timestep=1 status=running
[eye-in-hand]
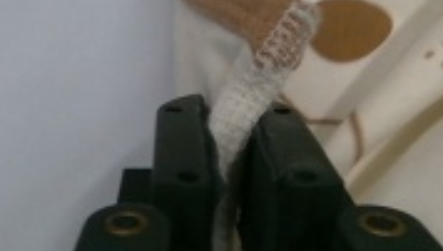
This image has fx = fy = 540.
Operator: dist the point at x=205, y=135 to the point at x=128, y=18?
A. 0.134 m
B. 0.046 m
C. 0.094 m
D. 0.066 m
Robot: D
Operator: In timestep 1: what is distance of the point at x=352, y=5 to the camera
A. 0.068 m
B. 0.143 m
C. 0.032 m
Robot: B
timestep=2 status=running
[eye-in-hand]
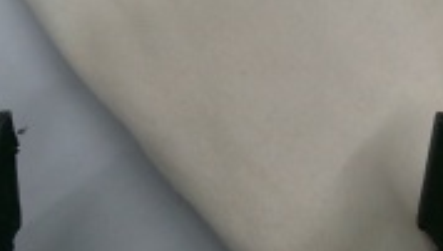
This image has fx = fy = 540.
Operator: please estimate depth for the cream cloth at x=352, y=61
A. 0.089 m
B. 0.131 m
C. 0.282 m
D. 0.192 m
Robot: B
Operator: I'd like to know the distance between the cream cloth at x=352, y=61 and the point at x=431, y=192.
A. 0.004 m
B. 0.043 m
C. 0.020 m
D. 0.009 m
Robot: B
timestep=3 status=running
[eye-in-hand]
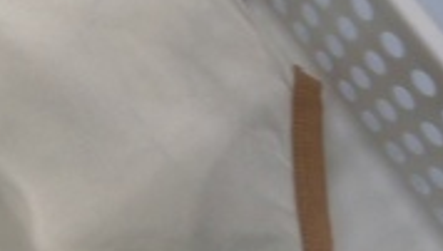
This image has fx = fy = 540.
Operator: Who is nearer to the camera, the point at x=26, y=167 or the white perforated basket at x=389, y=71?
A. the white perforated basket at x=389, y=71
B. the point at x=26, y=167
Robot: A
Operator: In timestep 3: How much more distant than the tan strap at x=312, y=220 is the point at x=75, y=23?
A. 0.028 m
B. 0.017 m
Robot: A
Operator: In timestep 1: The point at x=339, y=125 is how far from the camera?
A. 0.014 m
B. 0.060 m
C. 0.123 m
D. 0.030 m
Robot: C
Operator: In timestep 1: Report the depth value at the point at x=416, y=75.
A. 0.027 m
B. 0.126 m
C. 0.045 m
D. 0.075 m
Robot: B
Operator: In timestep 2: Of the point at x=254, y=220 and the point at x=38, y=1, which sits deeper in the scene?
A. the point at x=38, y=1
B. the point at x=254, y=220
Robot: A
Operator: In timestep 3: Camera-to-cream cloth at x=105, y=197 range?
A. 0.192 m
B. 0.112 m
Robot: A
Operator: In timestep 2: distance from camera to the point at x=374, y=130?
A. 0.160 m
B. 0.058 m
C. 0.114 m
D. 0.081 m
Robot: C
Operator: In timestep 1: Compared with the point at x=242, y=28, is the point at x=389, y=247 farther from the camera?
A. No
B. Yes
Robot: A
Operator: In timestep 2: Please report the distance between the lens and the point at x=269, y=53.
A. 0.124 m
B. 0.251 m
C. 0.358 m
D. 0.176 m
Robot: A
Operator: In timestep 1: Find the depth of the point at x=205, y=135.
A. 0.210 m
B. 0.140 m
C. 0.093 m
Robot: C
